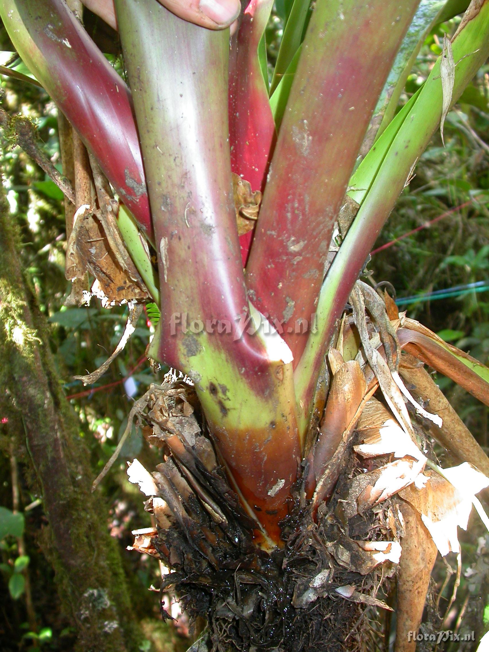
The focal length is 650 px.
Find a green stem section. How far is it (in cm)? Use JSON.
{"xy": [139, 250], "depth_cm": 31.8}
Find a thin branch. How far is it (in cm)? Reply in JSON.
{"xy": [124, 436], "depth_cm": 31.7}
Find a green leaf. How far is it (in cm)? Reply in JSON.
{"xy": [283, 90], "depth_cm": 31.9}
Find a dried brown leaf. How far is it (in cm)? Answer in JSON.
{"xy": [245, 204], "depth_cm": 29.6}
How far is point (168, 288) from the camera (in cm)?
27.5
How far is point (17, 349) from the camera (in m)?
0.43
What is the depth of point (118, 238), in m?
0.32
